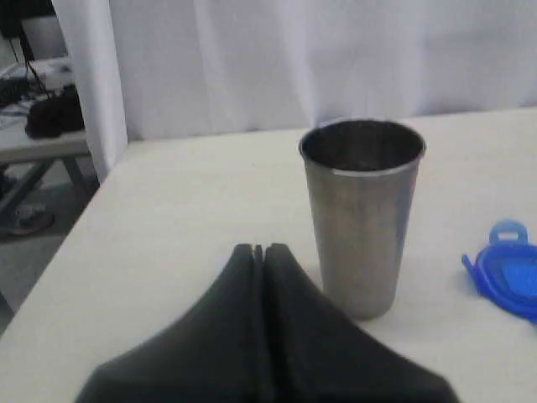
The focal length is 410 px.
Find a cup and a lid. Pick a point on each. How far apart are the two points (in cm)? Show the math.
Cup: at (362, 163), depth ≈ 34.7 cm
Lid: at (502, 273), depth ≈ 36.0 cm
Offset in the image plane ≈ 15.5 cm
Depth offset = 36.0 − 34.7 = 1.3 cm
Straight-line distance = √(offset in the image plane² + depth offset²) = √(15.5² + 1.3²) = 15.6 cm
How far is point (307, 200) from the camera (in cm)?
48.9
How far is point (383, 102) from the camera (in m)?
0.657
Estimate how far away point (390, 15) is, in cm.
58.8
